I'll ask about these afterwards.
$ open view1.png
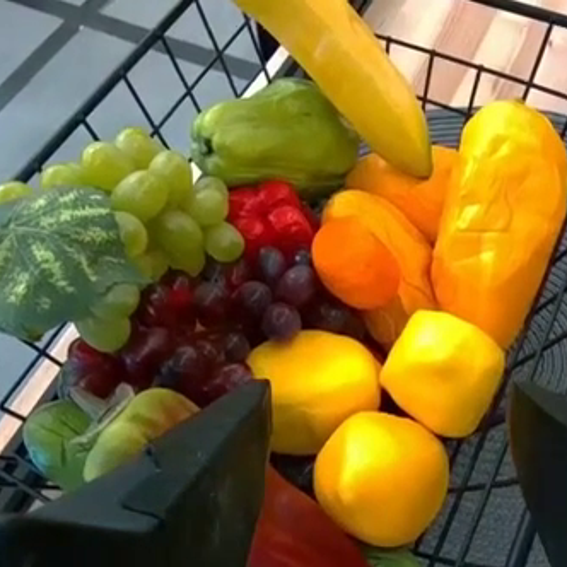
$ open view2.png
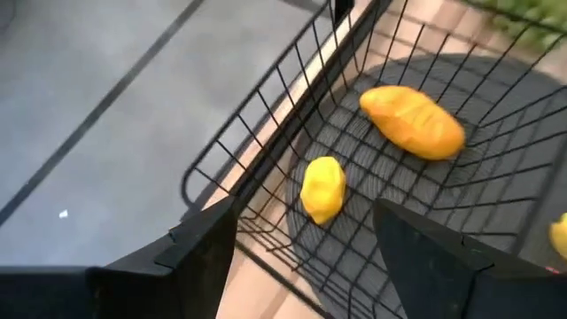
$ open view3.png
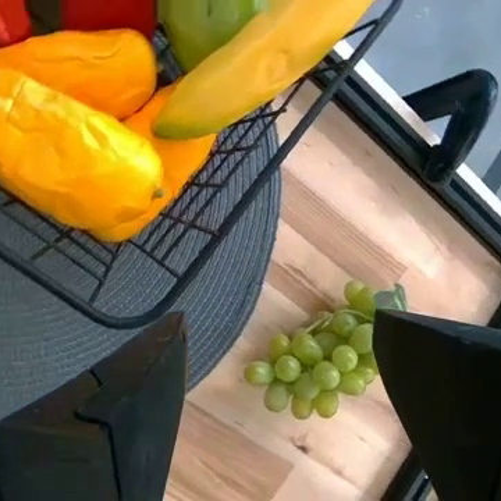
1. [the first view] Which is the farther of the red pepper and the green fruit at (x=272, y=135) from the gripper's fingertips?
the green fruit
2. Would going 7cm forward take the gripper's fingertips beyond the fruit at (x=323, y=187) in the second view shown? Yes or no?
no
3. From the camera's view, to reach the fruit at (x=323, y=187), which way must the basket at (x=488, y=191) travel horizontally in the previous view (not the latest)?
left
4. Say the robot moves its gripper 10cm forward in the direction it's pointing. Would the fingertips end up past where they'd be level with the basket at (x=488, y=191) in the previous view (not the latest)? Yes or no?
no
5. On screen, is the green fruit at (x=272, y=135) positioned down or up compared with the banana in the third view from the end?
down
